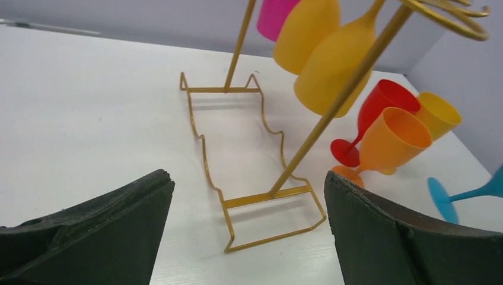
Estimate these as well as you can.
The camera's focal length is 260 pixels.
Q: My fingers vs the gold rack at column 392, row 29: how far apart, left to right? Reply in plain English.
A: The lateral shift required before the jaws line up with the gold rack at column 392, row 29 is 11 cm to the right.
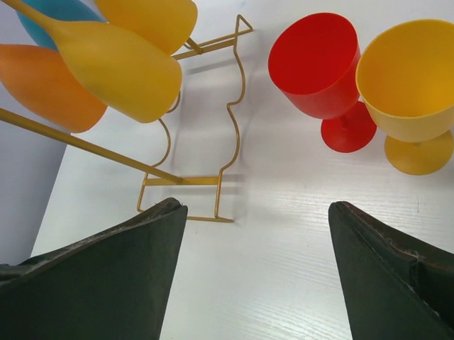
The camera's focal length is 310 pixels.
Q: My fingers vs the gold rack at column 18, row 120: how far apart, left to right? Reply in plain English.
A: The lateral shift required before the jaws line up with the gold rack at column 18, row 120 is 21 cm to the left.
